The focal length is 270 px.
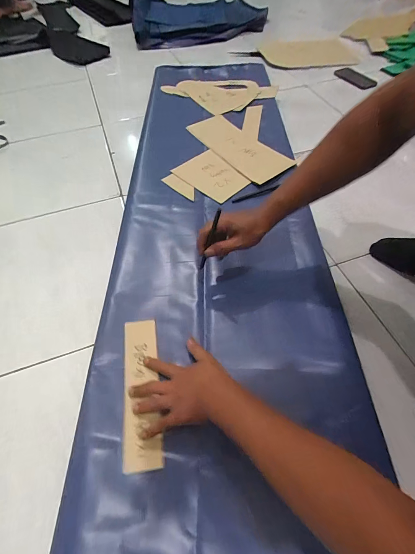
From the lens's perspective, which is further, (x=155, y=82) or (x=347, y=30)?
(x=347, y=30)

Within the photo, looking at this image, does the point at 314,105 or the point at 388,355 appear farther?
the point at 314,105

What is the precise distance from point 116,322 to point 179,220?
11.23 inches

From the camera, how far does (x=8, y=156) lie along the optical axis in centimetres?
88.6

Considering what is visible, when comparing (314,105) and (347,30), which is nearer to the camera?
(314,105)

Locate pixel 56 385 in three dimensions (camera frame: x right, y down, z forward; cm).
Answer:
(-25.9, 18.6, 46.8)

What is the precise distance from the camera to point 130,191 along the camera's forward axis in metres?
0.688

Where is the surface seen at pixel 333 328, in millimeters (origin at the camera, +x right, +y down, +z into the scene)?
(227, 92, 495)

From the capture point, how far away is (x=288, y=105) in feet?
3.383

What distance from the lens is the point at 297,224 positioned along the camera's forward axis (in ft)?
2.089

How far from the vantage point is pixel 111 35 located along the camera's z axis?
1.518 metres

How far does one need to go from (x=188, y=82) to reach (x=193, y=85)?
2.7cm

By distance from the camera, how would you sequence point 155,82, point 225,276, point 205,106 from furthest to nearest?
point 155,82, point 205,106, point 225,276

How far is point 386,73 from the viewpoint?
110.9 cm

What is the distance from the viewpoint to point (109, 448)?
1.314 feet

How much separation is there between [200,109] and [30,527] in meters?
1.110

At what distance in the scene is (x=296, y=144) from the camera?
1091 millimetres

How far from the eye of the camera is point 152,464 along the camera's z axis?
15.41 inches

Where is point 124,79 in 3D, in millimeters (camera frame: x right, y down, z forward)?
(-384, -916, 1279)

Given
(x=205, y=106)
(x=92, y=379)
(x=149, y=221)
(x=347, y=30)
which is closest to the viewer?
(x=92, y=379)

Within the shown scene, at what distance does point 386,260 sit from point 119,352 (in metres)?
0.583

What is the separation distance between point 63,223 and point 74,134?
0.430m

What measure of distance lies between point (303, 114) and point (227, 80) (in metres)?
0.330
